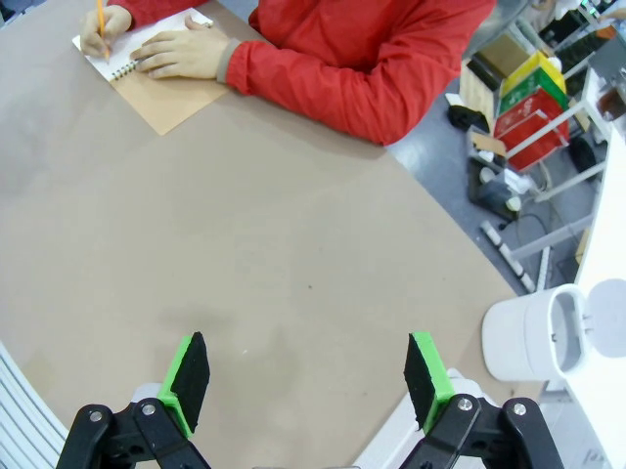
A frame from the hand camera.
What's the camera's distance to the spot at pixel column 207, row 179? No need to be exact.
Somewhere near 44 cm.
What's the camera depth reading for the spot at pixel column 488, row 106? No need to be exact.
The spot at pixel column 488, row 106 sits about 210 cm away.
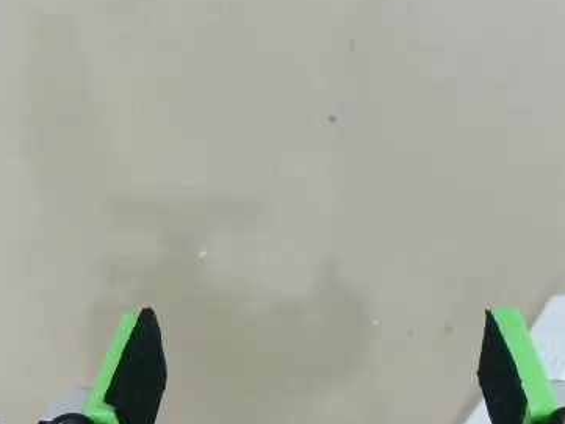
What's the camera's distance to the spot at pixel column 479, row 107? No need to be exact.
Somewhere near 36 cm.
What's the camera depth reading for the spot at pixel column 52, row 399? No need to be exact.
The spot at pixel column 52, row 399 sits about 30 cm away.
